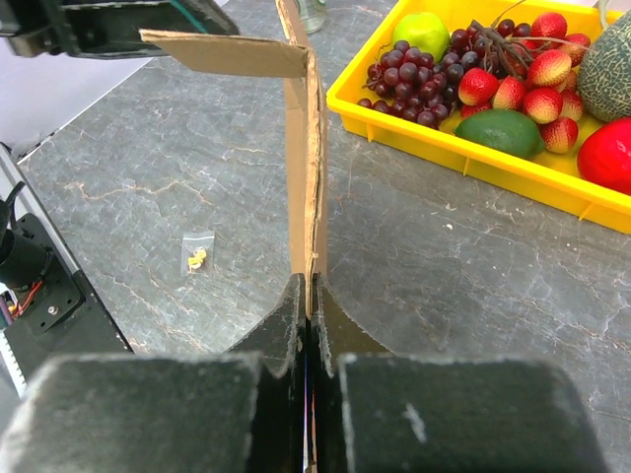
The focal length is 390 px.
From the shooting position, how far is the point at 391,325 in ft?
1.288

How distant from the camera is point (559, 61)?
378 millimetres

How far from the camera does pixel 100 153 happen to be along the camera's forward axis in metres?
0.606

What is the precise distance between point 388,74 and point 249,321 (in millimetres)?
334

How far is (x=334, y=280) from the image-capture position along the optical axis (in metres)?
0.427

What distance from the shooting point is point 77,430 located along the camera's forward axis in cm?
3.0

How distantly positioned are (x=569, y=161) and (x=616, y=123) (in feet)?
0.201

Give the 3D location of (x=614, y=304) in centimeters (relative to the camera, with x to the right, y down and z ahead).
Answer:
(28.2, 6.3, 35.8)

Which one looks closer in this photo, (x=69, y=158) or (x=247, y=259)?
(x=247, y=259)

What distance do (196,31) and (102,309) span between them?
397 mm

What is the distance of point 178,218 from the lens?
0.513 m

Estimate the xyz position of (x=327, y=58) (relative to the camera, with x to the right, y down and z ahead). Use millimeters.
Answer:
(22, -275, 592)

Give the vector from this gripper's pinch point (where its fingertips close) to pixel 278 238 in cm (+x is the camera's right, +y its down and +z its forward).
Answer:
(-4.0, -1.6, 31.7)

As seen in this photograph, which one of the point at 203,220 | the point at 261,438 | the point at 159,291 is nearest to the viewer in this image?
the point at 261,438

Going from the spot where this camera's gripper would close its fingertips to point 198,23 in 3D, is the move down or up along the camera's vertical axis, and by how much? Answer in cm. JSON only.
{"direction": "up", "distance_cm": 12.3}

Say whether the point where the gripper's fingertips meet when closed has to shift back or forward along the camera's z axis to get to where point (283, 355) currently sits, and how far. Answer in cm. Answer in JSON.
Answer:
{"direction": "back", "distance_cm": 7.2}

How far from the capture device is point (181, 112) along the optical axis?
0.608 m

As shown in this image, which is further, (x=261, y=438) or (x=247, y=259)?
(x=247, y=259)

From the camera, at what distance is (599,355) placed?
0.342 m

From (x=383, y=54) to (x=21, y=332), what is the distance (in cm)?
57.3

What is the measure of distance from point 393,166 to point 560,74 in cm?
19.1

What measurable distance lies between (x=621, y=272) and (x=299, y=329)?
0.407 metres

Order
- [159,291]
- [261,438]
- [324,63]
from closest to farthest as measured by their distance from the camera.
1. [261,438]
2. [159,291]
3. [324,63]

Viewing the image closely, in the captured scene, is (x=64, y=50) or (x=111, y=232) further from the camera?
(x=111, y=232)

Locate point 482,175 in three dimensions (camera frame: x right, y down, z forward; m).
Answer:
(0.189, -0.069, 0.430)

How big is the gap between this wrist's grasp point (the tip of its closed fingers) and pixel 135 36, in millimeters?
157

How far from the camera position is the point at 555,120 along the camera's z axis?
40.8cm
